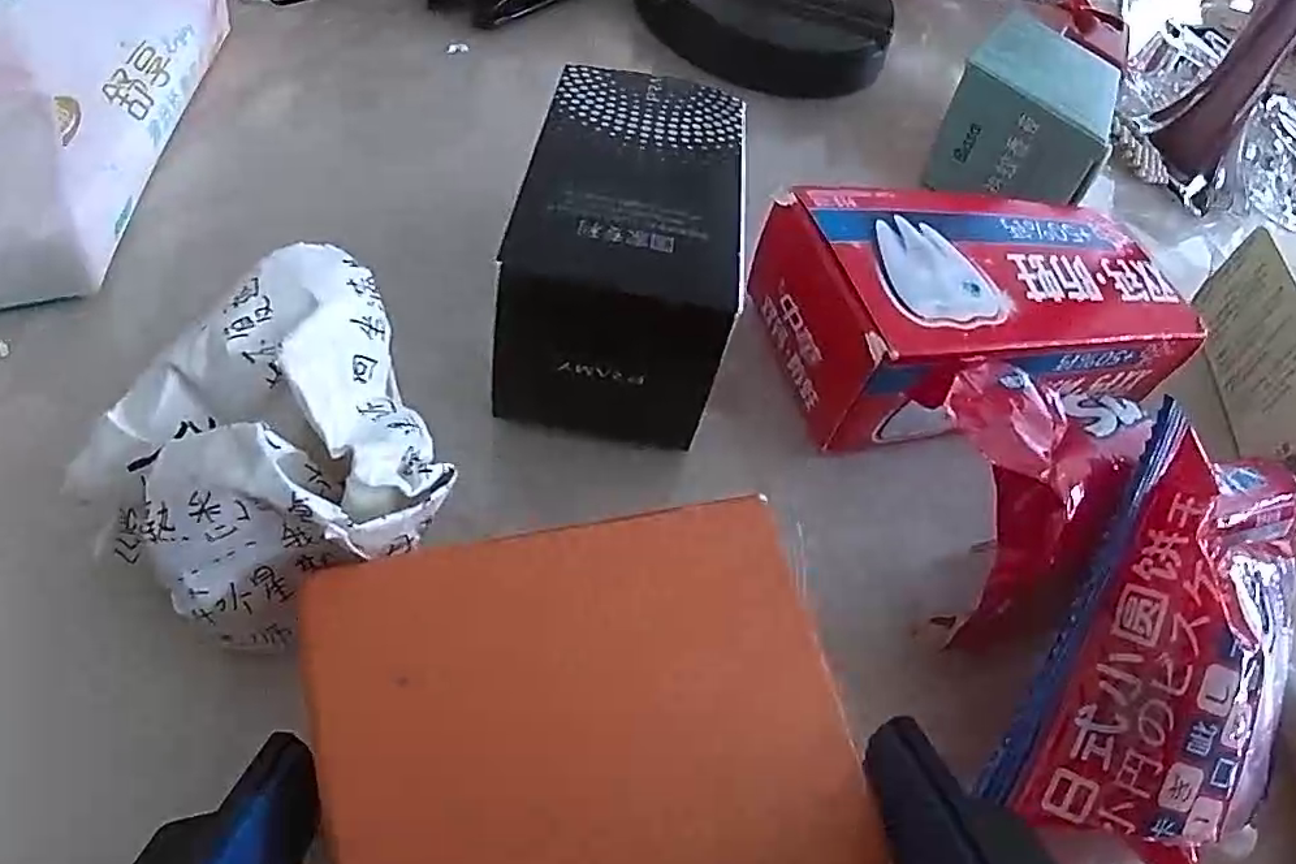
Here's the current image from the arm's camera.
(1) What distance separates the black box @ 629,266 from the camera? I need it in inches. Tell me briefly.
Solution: Looks like 4.8in.
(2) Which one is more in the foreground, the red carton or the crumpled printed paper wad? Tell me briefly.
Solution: Going with the crumpled printed paper wad.
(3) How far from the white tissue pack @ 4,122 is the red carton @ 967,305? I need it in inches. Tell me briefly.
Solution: Around 8.0in.
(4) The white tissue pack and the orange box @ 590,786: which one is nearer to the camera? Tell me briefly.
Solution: The orange box is in front.
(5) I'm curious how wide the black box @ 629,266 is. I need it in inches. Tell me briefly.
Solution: Around 1.6in, I'd say.
